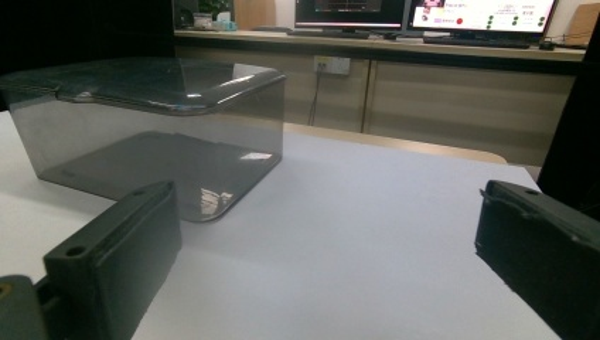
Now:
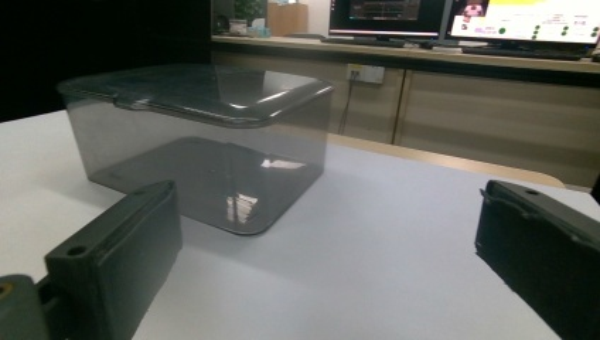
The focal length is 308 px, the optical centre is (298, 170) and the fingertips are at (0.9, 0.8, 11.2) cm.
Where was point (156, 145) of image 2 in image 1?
[105, 138]
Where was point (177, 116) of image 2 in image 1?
[123, 107]
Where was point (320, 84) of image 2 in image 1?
[274, 73]
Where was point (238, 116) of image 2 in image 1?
[184, 105]
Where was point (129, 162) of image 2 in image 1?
[80, 157]
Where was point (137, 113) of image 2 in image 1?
[82, 106]
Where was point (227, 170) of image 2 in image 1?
[185, 162]
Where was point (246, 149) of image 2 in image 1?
[196, 139]
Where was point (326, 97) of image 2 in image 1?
[279, 85]
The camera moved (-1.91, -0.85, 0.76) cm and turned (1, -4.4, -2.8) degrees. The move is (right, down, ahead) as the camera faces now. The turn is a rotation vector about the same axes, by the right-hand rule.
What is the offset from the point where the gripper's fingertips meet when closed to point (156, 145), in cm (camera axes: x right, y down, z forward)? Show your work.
Same point in image 1: (105, 138)
Lens distortion: small
Without the rotation = (105, 138) rotated by (-1, 4.4, 2.8) degrees = (138, 136)
Parallax in x = 138 - 156 = -18 px
Pixels from centre = 138 - 298 = -160 px
Depth = (focal length · move right - pixels from centre · move ahead) / parallax = (308 · (-1.91) - (-160) · 0.76) / (-18) = (-588.28 - (-121.6)) / (-18) = -466.68 / (-18) = 25.9 cm
Right of the camera ≈ -12.1 cm
Down from the camera ≈ -2.1 cm
Offset = (right, down, depth) - fingertips = (-12.1, -2.1, 25.9) - (0.9, 0.8, 11.2) = (-13.0, -2.9, 14.7) cm
Between the fingers? no
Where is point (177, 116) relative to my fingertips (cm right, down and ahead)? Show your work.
Same point in image 1: (123, 107)
Lens distortion: small
Without the rotation = (123, 107) rotated by (-1, 4.4, 2.8) degrees = (157, 107)
Parallax in x = 157 - 177 = -20 px
Pixels from centre = 157 - 298 = -141 px
Depth = (focal length · move right - pixels from centre · move ahead) / parallax = (308 · (-1.91) - (-141) · 0.76) / (-20) = (-588.28 - (-107.16)) / (-20) = -481.12 / (-20) = 24.1 cm
Right of the camera = (x - centre x) · depth / focal length = (177 - 298) · 24.1 / 308 = -9.5 cm
Down from the camera = (y - centre y) · depth / focal length = (116 - 170) · 24.1 / 308 = -4.2 cm
Offset = (right, down, depth) - fingertips = (-9.5, -4.2, 24.1) - (0.9, 0.8, 11.2) = (-10.4, -5.0, 12.9) cm
Between the fingers? no
